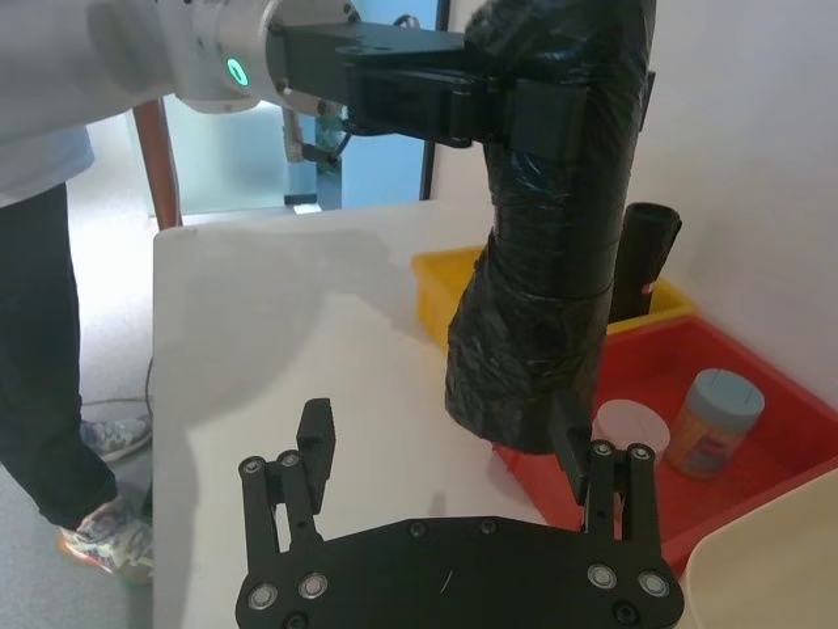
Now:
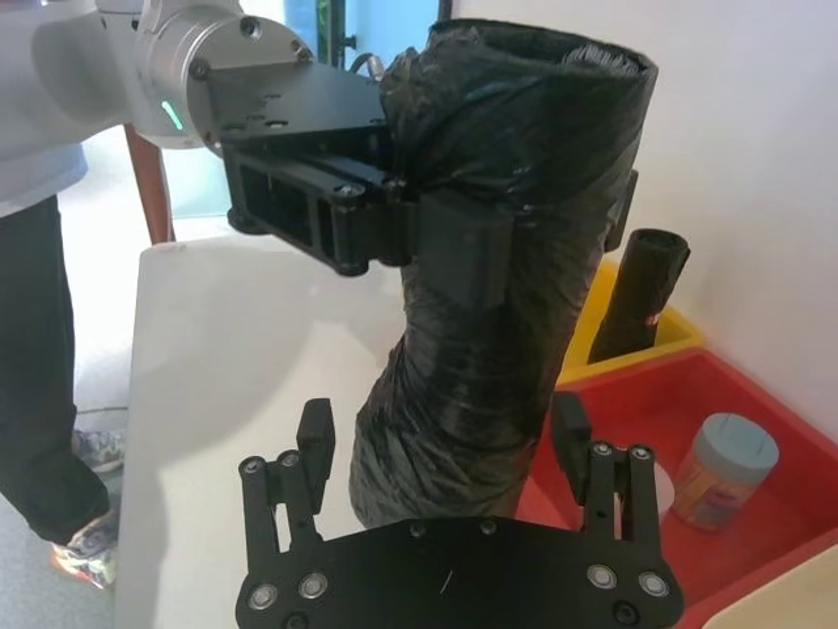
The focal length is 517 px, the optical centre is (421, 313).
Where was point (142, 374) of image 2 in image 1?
[164, 346]
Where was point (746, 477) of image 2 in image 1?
[735, 424]
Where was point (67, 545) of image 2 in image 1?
[76, 530]
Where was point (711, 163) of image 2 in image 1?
[700, 141]
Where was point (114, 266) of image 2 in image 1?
[112, 261]
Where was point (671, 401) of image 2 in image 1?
[665, 366]
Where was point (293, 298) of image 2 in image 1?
[304, 276]
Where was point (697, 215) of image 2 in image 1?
[687, 191]
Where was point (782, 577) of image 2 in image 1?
[766, 504]
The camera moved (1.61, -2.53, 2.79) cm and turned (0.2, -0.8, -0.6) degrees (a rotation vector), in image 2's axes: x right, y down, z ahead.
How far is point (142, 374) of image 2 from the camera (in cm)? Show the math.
In image 1: (164, 346)
Lens distortion: small
Corrected for the turn = (164, 346) rotated by (-0.2, 0.8, 0.6) degrees = (173, 345)
Shift in x = 173 - 142 = 31 px
Pixels from centre = 173 - 421 = -248 px
Depth = (focal length * move right - pixels from centre * move ahead) / shift = (517 * 1.61 - (-248) * 2.79) / 31 = (832.37 - (-691.92)) / 31 = 1524.29 / 31 = 49.2 cm
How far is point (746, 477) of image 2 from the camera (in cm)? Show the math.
In image 1: (735, 424)
Lens distortion: small
Corrected for the turn = (735, 424) rotated by (-0.2, 0.8, 0.6) degrees = (744, 430)
Shift in y = 430 - 477 = -47 px
Pixels from centre = 430 - 313 = 117 px
Depth = (focal length * move down - pixels from centre * move ahead) / shift = (517 * (-2.53) - 117 * 2.79) / (-47) = (-1308.01 - 326.43) / (-47) = -1634.44 / (-47) = 34.8 cm
